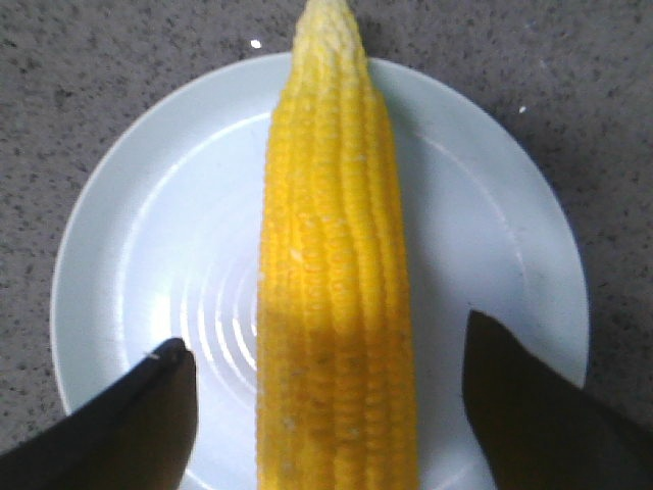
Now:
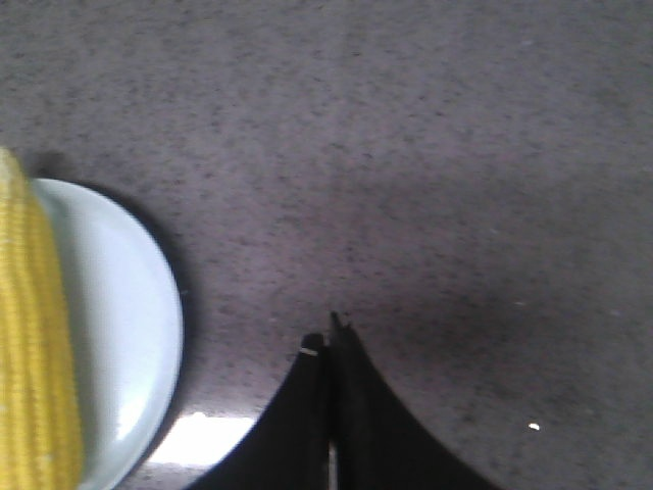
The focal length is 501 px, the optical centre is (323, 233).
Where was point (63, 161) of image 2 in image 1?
[381, 37]
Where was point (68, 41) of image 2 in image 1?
out of view
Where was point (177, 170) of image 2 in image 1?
[562, 76]
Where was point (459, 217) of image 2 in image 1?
out of view
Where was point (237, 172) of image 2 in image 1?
out of view
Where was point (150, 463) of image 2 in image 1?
out of view
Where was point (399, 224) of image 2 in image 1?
out of view
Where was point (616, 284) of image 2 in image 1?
out of view
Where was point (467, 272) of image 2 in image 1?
out of view
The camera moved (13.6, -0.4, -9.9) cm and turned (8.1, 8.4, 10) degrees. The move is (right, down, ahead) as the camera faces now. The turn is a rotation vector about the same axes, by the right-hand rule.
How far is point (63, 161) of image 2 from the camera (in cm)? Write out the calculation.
Same point in image 1: (381, 37)
Lens distortion: small
Corrected for the turn = (381, 37) rotated by (-8.1, -8.4, -10) degrees = (279, 114)
Shift in x = 279 − 63 = 216 px
Pixels from centre = 279 − 323 = -44 px
Depth = (focal length × move right − pixels from centre × move ahead) ÷ shift = (501 × 13.6 − (-44) × (-9.9)) ÷ 216 = (6813.6 − 435.6) ÷ 216 = 6378 ÷ 216 = 29.5 cm
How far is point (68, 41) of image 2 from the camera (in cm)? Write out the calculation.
Same point in image 1: out of view, so can't triangulate
Depth by eye ≈ 31.6 cm
